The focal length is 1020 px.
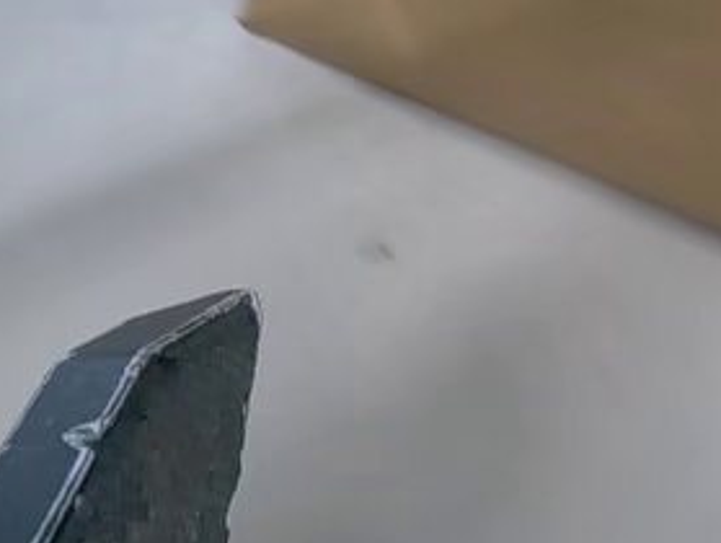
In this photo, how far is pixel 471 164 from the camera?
269 millimetres

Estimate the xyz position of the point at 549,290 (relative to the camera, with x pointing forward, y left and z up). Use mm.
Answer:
(243, -46, -5)

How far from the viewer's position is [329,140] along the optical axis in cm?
27.4

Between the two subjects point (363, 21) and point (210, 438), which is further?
point (363, 21)

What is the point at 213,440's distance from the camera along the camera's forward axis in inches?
3.62

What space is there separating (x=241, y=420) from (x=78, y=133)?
19.0 cm

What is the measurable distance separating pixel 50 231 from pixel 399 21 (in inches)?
4.04

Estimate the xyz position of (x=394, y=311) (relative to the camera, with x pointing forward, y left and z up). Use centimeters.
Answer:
(23.9, -0.8, -0.9)

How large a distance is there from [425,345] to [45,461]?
0.546ft

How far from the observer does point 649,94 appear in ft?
0.81

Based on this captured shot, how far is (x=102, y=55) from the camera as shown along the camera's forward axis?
29.4 centimetres

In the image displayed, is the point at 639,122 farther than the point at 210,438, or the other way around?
the point at 639,122

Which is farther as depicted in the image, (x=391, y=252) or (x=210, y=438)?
(x=391, y=252)

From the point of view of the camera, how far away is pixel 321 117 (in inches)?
11.01

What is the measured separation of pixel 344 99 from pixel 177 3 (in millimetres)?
64

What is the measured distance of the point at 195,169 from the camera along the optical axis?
0.877 ft

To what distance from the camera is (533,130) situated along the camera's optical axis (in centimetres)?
26.9

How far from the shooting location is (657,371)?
0.23 metres

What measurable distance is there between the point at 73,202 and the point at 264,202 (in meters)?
0.04

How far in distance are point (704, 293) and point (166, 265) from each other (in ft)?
0.42

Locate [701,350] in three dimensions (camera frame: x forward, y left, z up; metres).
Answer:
(0.231, -0.079, -0.019)
